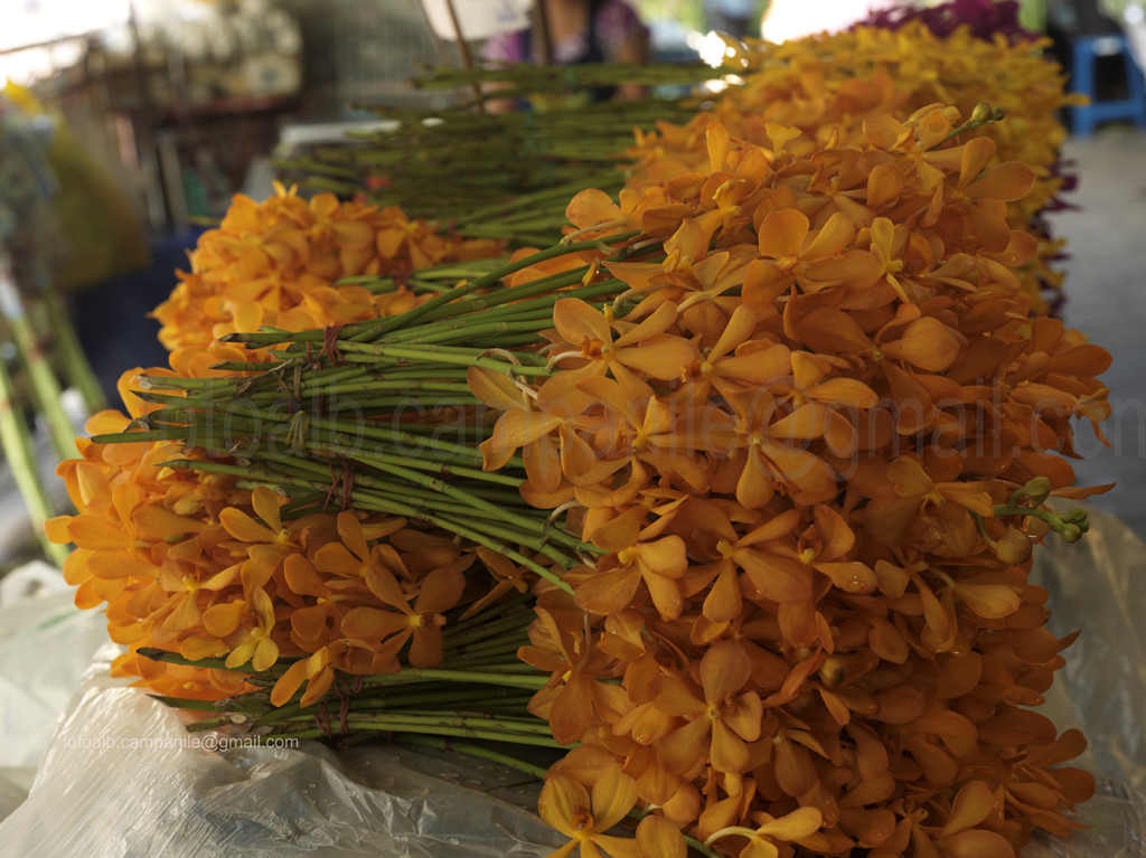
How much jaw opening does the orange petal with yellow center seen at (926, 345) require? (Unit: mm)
19mm
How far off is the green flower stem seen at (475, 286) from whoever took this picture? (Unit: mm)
522mm
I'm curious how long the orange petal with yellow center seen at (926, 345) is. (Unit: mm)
30mm
